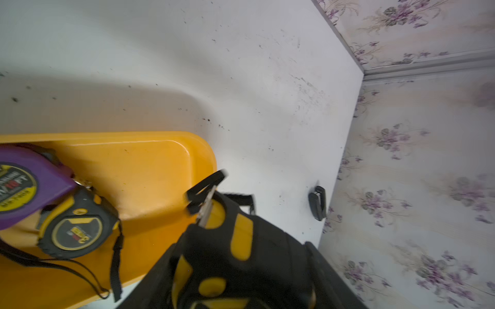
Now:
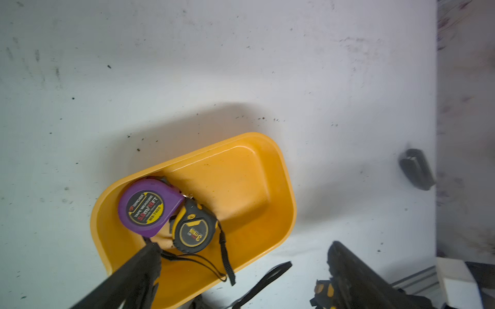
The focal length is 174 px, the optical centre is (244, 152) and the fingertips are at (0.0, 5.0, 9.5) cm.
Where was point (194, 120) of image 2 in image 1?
[122, 91]
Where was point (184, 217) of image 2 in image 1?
[68, 211]
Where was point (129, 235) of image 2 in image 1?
out of view
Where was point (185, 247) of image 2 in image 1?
[57, 250]
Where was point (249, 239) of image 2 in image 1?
[154, 246]
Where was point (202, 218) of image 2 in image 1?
[96, 216]
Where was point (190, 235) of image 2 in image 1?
[71, 235]
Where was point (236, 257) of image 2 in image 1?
[131, 268]
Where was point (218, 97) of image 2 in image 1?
[163, 80]
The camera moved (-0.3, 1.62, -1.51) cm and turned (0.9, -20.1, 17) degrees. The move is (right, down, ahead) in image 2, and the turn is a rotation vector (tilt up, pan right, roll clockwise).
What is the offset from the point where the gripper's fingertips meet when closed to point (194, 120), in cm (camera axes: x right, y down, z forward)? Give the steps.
In image 1: (122, 91)
Lens distortion: small
Without the rotation = (122, 91) rotated by (-0.9, 20.1, -17) degrees = (188, 128)
Disparity in y = 128 - 120 = 8 px, too small to triangulate
Depth ≈ 27.6 cm
Right of the camera ≈ -7.9 cm
Down from the camera ≈ -4.8 cm
From the fingertips = (right, down, depth) - fingertips = (-7.9, -4.8, 27.6) - (0.0, 5.0, 9.5) = (-7.9, -9.8, 18.1) cm
Between the fingers? no
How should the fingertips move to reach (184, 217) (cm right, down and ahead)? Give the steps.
In image 1: (68, 211)
Lens distortion: small, but non-square pixels can throw off triangulation
Depth ≈ 24.0 cm
Right of the camera ≈ -8.3 cm
Down from the camera ≈ 8.4 cm
From the fingertips = (right, down, depth) - fingertips = (-8.3, 8.4, 24.0) - (0.0, 5.0, 9.5) = (-8.3, 3.4, 14.5) cm
Between the fingers? no
